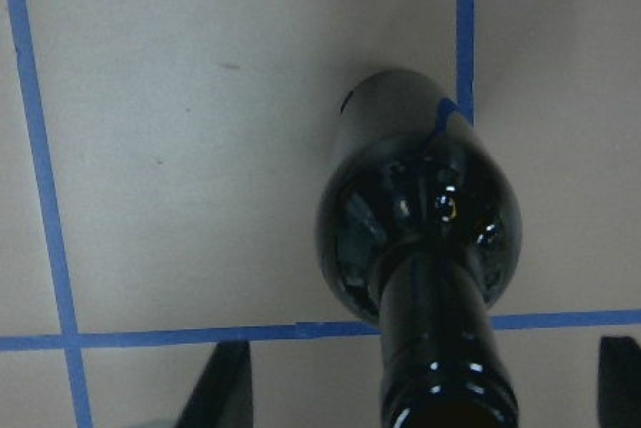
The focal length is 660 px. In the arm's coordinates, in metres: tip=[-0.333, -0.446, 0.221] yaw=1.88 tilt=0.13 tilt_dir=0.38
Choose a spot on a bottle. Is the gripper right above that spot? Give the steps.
Bottle: pixel (418, 228)
Where the gripper would land: (421, 361)
Error right in the picture ≈ 0.003 m
Error up in the picture ≈ 0.016 m
Picture right, in the arm's axes = (cos(yaw), sin(yaw)) = (cos(1.88), sin(1.88)) = (-0.304, 0.953)
Picture up, in the arm's axes = (-sin(yaw), cos(yaw)) = (-0.953, -0.304)
Move = error right × picture right + error up × picture up = 0.003 × (-0.304, 0.953) + 0.016 × (-0.953, -0.304) = (-0.016, -0.002) m
New position = tip + move = (-0.333, -0.446) + (-0.016, -0.002) = (-0.349, -0.448) m
Distance to move = √((-0.016)² + (-0.002)²) = 0.016 m
Lined up (within 0.02 m)? 0.016 < 0.02, so yes
